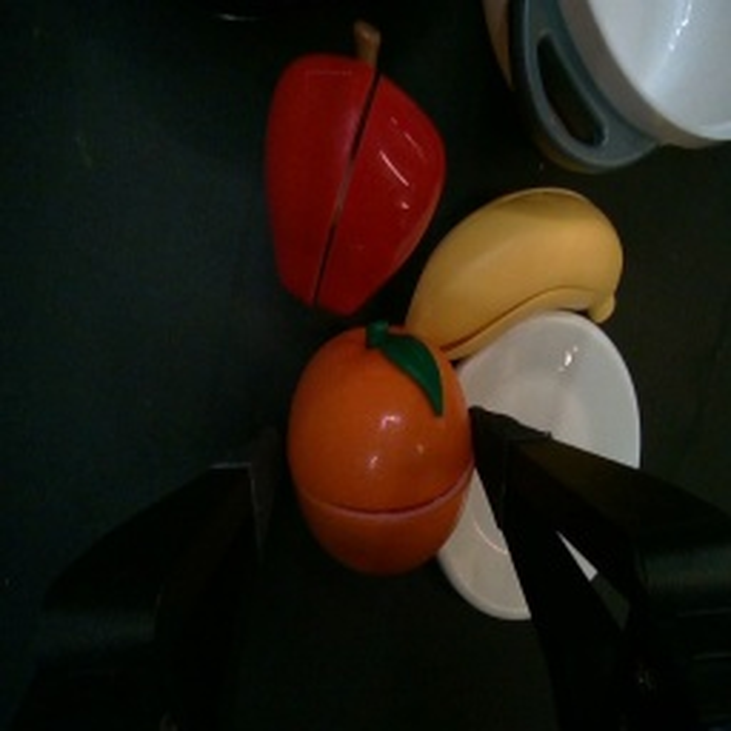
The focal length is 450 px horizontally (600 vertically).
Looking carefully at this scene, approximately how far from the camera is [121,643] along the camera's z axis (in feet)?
0.225

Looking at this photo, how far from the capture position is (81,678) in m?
0.069

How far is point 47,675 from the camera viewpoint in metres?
0.069

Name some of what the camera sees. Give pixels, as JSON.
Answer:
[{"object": "banana", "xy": [518, 264]}, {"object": "orange", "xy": [381, 449]}, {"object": "white bowl", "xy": [575, 395]}]
